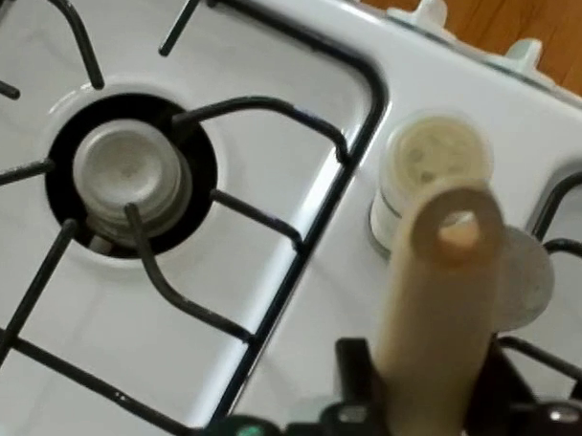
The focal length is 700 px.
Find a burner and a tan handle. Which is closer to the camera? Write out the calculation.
Burner: pixel (123, 161), depth: about 39.8 cm
Tan handle: pixel (430, 347), depth: about 14.6 cm
Compare the depths: 14.6 < 39.8
Closer: tan handle
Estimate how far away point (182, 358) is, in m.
0.39
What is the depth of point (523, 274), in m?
0.29
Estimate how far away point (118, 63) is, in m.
0.41
